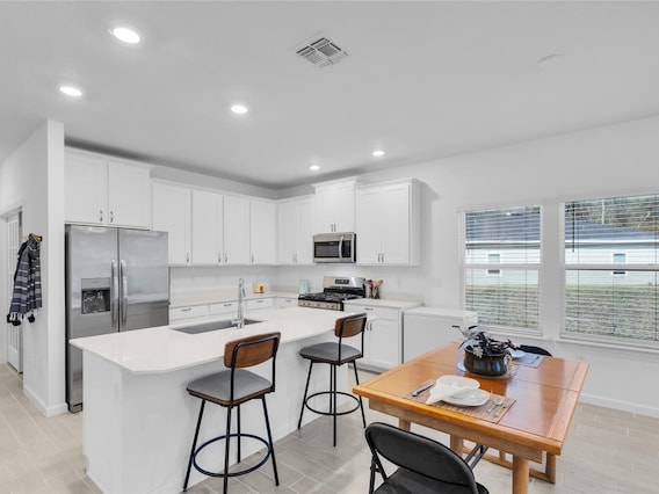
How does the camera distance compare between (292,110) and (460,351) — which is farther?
(292,110)

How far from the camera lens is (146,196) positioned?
14.6 feet

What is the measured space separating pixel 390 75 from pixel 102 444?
10.1 ft

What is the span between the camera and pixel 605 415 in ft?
11.1

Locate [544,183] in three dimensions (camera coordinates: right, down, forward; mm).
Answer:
(2347, -689, 3975)

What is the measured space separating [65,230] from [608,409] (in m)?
5.54

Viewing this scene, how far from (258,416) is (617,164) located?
4.03 metres

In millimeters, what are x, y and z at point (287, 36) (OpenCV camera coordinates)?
(-251, -1251, 2182)

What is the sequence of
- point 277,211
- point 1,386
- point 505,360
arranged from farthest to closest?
point 277,211 > point 1,386 > point 505,360

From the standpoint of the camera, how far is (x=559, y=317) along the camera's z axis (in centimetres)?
386

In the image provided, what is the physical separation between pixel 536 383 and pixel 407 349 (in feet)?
8.26

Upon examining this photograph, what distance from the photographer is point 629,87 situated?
9.17 ft

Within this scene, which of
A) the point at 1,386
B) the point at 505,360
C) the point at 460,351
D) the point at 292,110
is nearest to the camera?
the point at 505,360

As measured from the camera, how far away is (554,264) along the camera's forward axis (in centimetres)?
392

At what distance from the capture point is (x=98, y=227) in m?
3.72

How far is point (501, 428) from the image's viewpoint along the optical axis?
4.81 feet

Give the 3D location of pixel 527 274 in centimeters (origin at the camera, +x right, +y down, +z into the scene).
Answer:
(225, 31, 414)

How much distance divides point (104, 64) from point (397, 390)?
9.06 feet

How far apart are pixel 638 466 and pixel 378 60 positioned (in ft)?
10.9

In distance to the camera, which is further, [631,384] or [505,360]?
[631,384]

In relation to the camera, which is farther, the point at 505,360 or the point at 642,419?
the point at 642,419

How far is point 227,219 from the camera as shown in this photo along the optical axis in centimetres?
559

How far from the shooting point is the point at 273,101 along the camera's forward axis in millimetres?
3063
